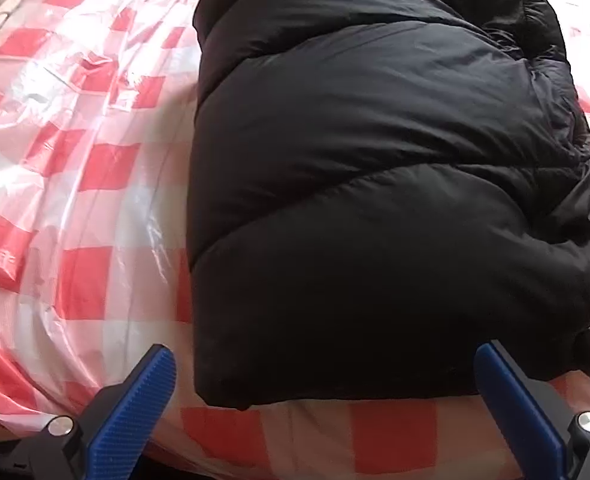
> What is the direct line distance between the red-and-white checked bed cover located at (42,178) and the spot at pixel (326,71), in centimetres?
26.8
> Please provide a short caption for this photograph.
Folded black quilted garment on a checked covering
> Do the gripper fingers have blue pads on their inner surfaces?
Yes, both gripper fingers have blue inner pads.
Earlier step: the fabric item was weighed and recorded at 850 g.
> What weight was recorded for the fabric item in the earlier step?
The recorded weight was 850 g.
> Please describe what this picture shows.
A black, quilted, padded item lies on a shiny red-and-white checked covering, with two gripper fingers visible at the lower edge.
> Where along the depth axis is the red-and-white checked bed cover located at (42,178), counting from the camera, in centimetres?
26.9
